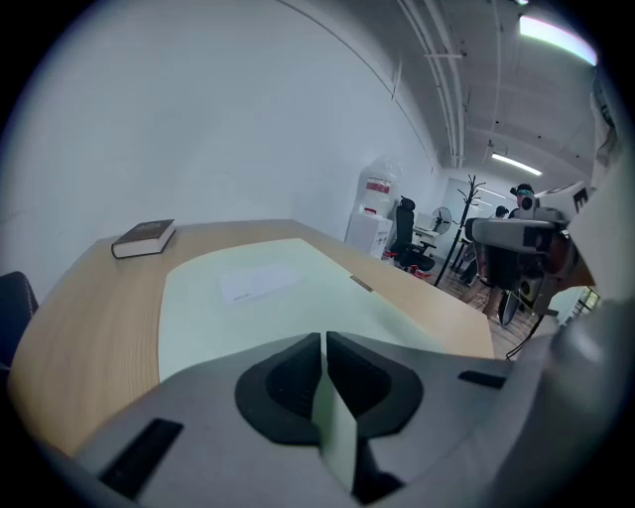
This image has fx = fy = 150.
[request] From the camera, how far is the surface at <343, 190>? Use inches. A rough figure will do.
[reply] Close to 43 inches.
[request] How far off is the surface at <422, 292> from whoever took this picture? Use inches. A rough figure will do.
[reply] The camera is 14 inches from the surface at <422, 292>.
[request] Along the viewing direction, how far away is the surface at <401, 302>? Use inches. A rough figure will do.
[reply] It's 12 inches away.
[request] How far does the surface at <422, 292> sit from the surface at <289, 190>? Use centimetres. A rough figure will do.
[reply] Estimated: 81 centimetres.
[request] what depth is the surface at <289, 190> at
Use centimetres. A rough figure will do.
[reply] Close to 82 centimetres.
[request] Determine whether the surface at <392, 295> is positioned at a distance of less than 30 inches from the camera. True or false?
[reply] True
